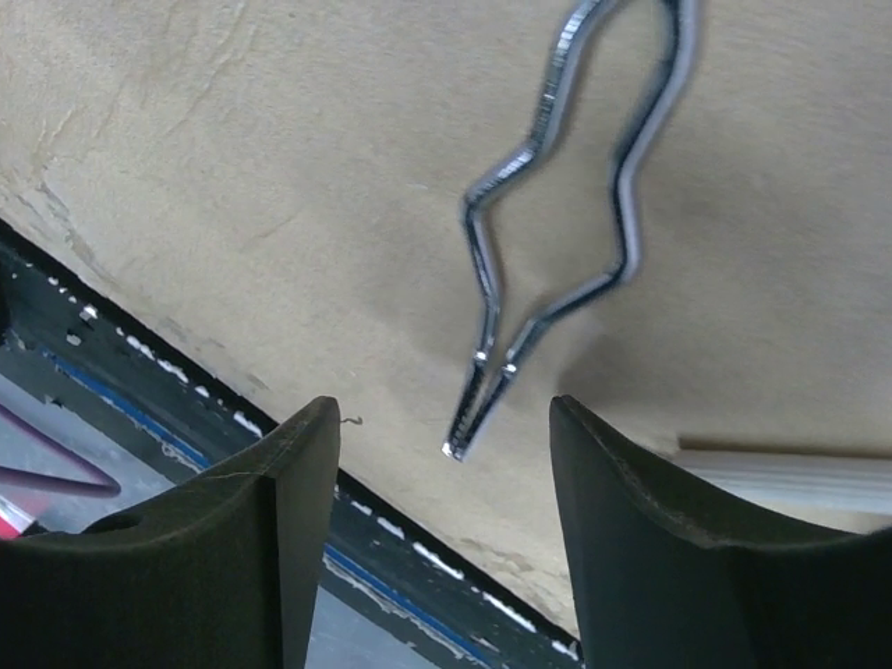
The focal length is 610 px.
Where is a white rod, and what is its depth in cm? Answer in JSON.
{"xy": [824, 481], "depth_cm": 12.3}
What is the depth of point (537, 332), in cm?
14.0
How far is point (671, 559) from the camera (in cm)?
6.7
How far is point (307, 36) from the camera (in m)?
0.11
